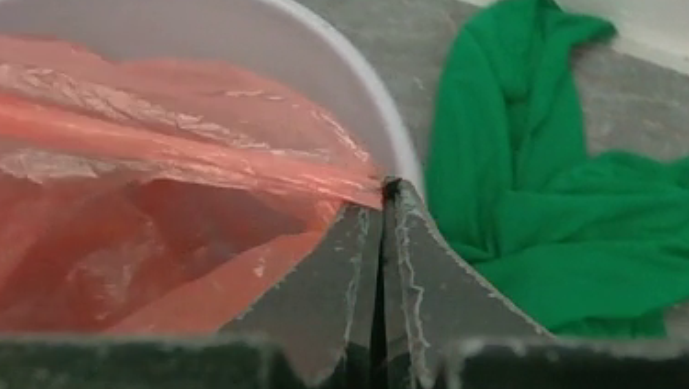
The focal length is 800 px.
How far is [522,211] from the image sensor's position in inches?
20.97

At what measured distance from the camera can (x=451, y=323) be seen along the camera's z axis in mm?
82

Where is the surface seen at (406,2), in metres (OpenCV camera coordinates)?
(0.056, -0.171, 0.691)

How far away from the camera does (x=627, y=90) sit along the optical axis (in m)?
0.63

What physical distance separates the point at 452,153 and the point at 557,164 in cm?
7.8

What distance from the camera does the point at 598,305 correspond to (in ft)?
1.64

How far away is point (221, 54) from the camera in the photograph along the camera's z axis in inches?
14.40

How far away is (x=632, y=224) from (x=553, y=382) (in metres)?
0.53

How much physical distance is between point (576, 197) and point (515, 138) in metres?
0.08

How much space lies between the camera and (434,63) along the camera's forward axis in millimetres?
655

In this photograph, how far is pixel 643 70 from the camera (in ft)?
2.12

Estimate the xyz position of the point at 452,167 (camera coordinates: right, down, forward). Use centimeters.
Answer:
(7.9, -2.0, 57.4)

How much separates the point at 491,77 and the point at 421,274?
0.52m

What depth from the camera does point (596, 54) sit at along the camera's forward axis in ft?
2.15

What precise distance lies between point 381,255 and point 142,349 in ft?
0.24

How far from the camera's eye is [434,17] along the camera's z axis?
0.68 m

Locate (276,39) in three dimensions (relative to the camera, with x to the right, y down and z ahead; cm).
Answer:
(-2.9, -6.8, 34.5)
